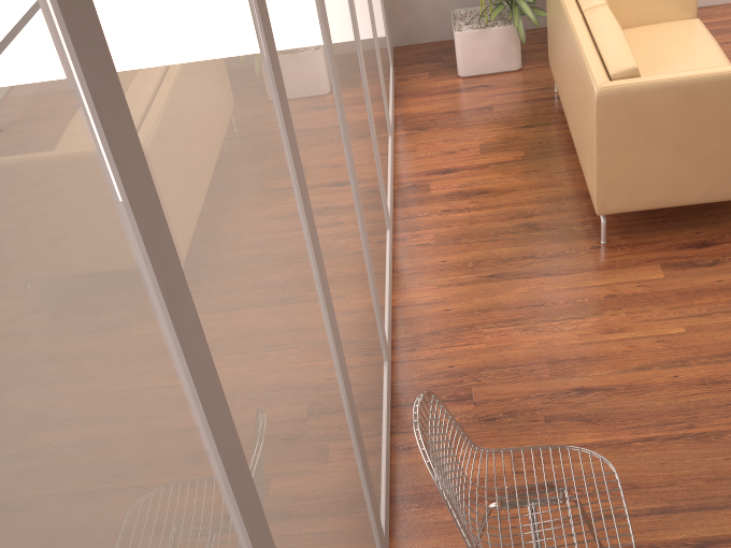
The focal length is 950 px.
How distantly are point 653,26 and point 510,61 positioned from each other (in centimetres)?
104

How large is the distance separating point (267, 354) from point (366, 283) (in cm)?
174

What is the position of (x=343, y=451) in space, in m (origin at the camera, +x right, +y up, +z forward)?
(-0.06, -0.47, 2.50)

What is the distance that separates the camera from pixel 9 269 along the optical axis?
32.4 inches

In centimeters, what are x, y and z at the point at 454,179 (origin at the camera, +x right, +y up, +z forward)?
(49, 52, 527)

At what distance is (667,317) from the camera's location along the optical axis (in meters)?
4.02

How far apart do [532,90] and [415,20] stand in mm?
1266

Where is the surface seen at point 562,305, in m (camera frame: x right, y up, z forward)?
(0.88, -0.14, 4.20)

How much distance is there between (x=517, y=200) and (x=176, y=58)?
3742 millimetres

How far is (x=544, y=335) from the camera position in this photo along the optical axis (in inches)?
159

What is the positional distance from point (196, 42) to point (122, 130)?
0.45 m

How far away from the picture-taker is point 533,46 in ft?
21.7

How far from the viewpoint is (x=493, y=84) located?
20.4ft

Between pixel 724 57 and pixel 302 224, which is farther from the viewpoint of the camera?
pixel 724 57

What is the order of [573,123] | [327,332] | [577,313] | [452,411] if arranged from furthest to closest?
[573,123], [577,313], [452,411], [327,332]

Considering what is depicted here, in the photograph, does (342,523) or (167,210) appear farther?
(342,523)

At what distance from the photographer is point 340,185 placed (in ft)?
10.1

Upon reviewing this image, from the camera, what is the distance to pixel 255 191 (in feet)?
5.96

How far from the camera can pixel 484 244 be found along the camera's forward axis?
470cm

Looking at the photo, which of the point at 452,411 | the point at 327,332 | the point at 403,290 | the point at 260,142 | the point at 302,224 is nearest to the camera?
the point at 260,142

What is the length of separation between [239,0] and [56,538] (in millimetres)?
1290

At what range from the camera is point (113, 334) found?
103 cm

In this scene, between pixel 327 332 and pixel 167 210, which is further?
pixel 327 332
